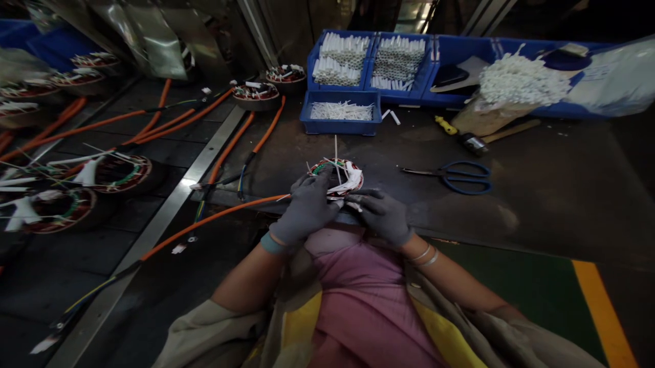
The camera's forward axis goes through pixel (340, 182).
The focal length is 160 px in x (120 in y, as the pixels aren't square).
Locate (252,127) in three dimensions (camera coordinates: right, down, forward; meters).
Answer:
(-0.251, -0.209, 0.456)

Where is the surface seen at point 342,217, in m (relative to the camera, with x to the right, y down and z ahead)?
(0.006, 0.098, 0.345)

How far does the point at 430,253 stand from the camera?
0.916 feet

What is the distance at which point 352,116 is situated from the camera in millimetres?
439

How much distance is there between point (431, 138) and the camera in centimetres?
42.4

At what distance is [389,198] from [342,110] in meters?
0.344

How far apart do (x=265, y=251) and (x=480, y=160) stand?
0.540 meters

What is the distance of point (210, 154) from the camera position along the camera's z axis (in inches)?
16.53

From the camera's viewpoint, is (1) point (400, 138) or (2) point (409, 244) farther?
(1) point (400, 138)

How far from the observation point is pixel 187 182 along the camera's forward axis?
395 mm

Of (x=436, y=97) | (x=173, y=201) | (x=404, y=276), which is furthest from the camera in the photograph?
(x=436, y=97)

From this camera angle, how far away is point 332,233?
1.443 ft

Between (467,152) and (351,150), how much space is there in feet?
0.987

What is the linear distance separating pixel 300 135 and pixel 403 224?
15.16 inches

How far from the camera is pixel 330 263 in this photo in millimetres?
359

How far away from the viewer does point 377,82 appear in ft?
1.645

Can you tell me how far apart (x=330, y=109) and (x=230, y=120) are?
295 mm

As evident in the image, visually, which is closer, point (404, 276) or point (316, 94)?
point (404, 276)

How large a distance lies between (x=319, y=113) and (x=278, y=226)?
0.401 meters

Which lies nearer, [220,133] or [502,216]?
[502,216]

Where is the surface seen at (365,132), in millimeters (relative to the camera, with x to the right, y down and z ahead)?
(66, -171, 411)

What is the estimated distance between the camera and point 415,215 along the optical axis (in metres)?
0.342

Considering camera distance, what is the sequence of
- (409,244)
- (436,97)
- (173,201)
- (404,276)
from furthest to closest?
(436,97) → (173,201) → (404,276) → (409,244)
